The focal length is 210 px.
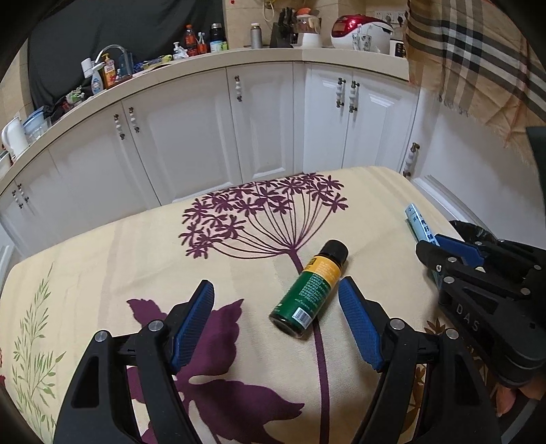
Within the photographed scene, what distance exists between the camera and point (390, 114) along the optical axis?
48.1 centimetres

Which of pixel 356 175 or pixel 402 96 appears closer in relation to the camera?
pixel 356 175

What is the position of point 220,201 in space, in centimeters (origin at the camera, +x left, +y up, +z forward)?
(5.6, 2.8, 20.5)

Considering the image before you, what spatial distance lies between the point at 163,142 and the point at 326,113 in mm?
692

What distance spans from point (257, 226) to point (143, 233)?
121mm

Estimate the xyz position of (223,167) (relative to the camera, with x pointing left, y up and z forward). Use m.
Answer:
(0.252, 0.299, 0.959)

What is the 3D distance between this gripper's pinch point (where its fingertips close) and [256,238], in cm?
5.1

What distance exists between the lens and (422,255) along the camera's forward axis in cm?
14.0

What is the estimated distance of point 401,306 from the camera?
4.87 inches

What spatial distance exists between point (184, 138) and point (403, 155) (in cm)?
82.6

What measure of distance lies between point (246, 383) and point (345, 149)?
2.679 feet

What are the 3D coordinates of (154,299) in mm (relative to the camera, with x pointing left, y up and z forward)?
(94, -54, 137)

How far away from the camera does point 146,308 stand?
13.1cm

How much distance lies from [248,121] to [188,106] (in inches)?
10.92

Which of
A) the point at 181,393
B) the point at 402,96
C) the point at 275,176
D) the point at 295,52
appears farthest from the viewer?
the point at 275,176

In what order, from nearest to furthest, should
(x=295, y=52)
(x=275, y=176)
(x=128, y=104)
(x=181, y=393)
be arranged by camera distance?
1. (x=181, y=393)
2. (x=128, y=104)
3. (x=295, y=52)
4. (x=275, y=176)

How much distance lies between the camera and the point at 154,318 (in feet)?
0.412

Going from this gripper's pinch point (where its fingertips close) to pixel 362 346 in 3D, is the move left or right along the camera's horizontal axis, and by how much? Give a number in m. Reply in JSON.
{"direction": "right", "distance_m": 0.038}

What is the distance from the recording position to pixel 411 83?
0.959ft

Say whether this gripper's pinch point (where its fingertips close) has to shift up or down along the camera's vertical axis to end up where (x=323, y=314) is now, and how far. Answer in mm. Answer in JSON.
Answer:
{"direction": "down", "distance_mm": 21}

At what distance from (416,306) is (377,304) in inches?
2.62

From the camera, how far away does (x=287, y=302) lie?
0.114 meters

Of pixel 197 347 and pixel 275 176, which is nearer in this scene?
pixel 197 347

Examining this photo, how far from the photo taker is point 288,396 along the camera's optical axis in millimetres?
92

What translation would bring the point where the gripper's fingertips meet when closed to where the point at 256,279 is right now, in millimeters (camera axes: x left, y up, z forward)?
(14, -2, 18)

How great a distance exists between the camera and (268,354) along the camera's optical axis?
112 millimetres

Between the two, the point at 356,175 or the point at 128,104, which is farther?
the point at 128,104
